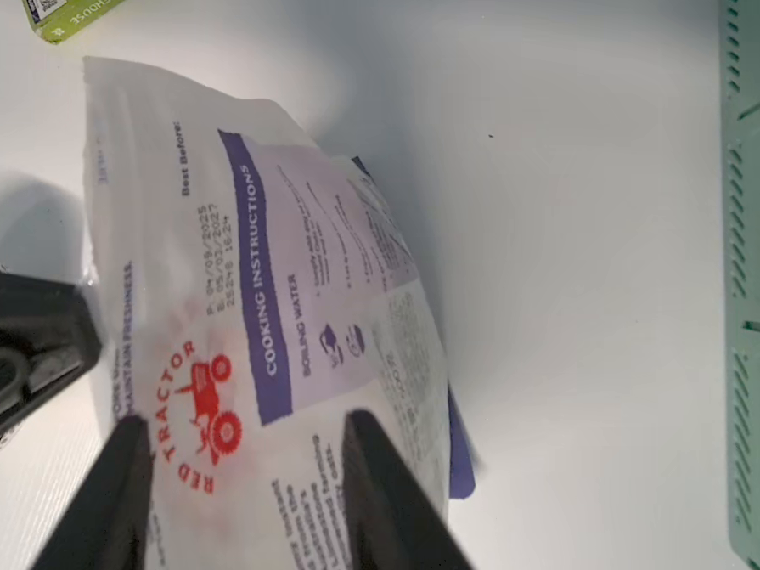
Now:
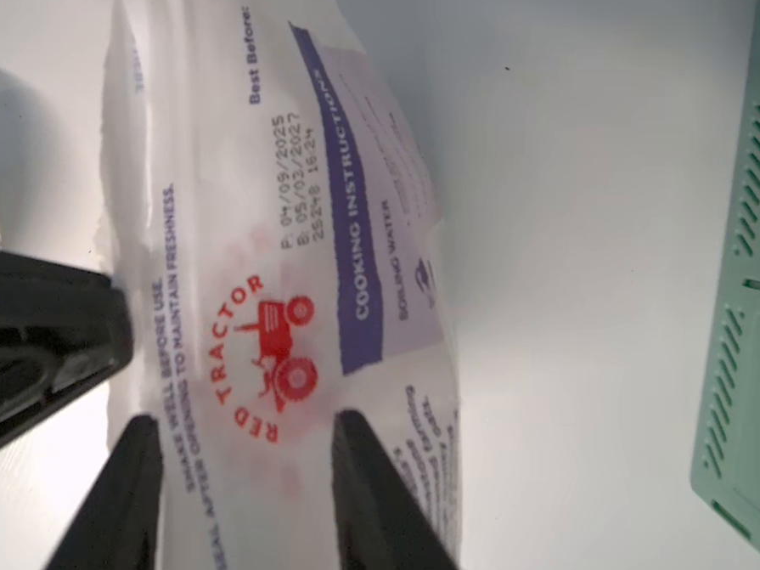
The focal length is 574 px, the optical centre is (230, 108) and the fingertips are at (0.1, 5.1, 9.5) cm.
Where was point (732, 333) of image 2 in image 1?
[741, 378]
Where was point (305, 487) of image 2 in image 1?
[236, 533]
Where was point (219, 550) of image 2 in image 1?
out of view
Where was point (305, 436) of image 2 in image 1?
[234, 485]
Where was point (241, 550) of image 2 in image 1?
out of view
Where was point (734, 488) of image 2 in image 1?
out of view
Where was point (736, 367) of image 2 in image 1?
[748, 412]
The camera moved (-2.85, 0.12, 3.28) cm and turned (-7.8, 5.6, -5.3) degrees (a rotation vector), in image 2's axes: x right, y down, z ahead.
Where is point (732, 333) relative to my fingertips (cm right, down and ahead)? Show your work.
Match in image 1: (741, 378)
Lens distortion: small
With the camera's turn undone = (741, 378) rotated by (7.8, -5.6, 5.3) degrees = (605, 310)
Parallax in x = 605 - 732 = -127 px
Pixels from centre = 605 - 230 = 375 px
Depth = (focal length × move right - pixels from centre × move ahead) / parallax = (574 × (-2.85) - 375 × 3.28) / (-127) = (-1635.9 - 1230) / (-127) = -2865.9 / (-127) = 22.6 cm
Right of the camera ≈ 19.8 cm
Down from the camera ≈ 8.3 cm
From the fingertips = (right, down, depth) - fingertips = (19.8, 8.3, 22.6) - (0.1, 5.1, 9.5) = (19.7, 3.2, 13.1) cm
Between the fingers? no
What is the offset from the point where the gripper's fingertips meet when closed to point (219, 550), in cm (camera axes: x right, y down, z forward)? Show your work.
Match in image 1: out of view, so can't triangulate
Estimated depth ≈ 9.1 cm
Right of the camera ≈ -0.2 cm
Down from the camera ≈ 6.6 cm
From the fingertips = (right, down, depth) - fingertips = (-0.2, 6.6, 9.1) - (0.1, 5.1, 9.5) = (-0.3, 1.5, -0.4) cm
Between the fingers? maybe
